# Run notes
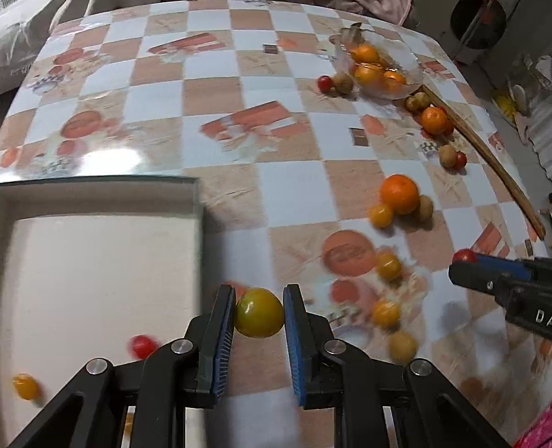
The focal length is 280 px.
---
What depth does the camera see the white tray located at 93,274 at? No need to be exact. About 7 inches.
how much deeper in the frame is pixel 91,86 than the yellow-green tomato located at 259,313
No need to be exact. By about 6 inches.
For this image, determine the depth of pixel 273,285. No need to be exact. Close to 8 inches.
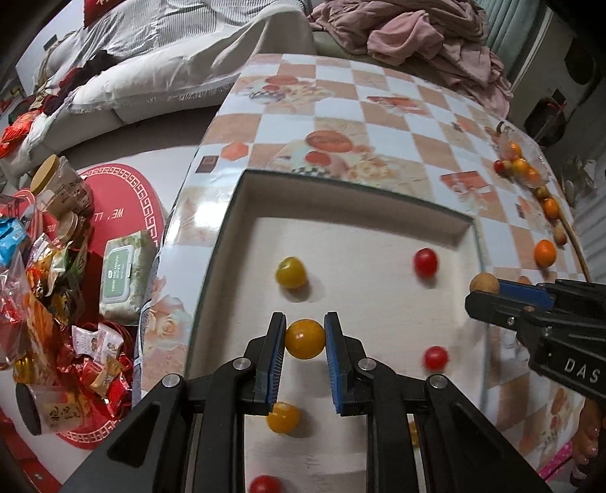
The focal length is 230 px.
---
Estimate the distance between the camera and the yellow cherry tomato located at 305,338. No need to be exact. It's 4 inches away.
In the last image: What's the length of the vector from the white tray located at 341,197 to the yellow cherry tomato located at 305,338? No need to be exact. Approximately 5 inches.
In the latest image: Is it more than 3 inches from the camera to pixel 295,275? Yes
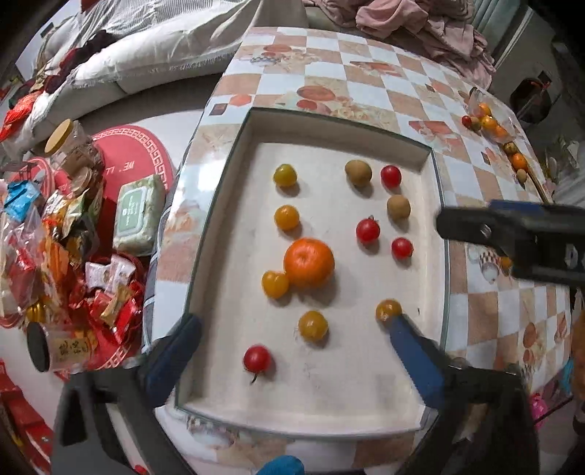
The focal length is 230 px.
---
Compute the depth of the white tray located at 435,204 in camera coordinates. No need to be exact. Its depth is about 8 inches.
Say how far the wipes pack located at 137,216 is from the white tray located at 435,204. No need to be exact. I get 18 inches.
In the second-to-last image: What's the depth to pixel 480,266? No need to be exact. Depth: 6 inches.
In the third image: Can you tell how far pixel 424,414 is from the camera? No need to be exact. That's 6 inches.
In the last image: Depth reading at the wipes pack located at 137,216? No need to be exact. It's about 13 inches away.
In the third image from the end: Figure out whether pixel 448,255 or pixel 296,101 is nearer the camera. Looks like pixel 448,255.
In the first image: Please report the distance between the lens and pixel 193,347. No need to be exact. 3 inches or so.
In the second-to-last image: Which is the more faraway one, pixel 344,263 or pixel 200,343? Farther: pixel 344,263
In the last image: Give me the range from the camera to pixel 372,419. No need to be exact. Approximately 6 inches.
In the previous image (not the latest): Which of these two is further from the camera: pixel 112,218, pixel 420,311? That would be pixel 112,218.
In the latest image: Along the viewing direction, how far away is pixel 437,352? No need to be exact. I'd estimate 3 inches.
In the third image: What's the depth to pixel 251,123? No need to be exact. Close to 8 inches.
